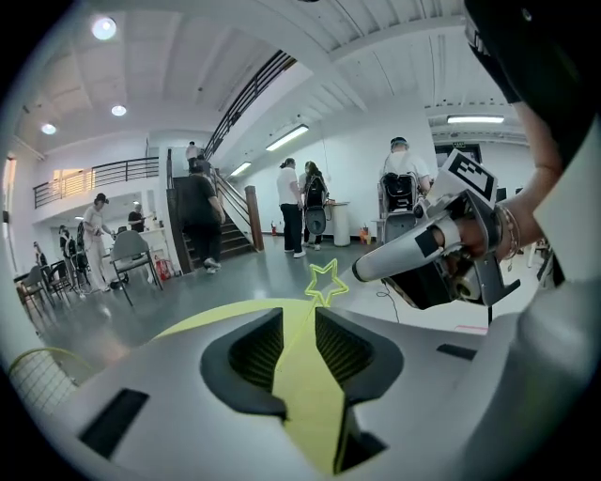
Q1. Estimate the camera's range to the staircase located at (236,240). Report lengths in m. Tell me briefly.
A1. About 2.72 m from the camera.

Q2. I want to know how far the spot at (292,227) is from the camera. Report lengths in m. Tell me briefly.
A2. It's roughly 2.13 m from the lens.

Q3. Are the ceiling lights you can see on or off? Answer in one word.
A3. On

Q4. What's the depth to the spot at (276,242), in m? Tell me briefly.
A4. The depth is 3.23 m.

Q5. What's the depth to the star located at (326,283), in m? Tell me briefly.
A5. Depth: 1.35 m.

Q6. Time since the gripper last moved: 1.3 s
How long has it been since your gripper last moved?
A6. My gripper last moved 1.3 seconds ago.

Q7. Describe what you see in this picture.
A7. A wide, round fisheye view shows black gripper jaws near a yellow-green star-shaped object, with someone's arm and another handheld device on the right, and several people, chairs and a staircase in a large white room behind.

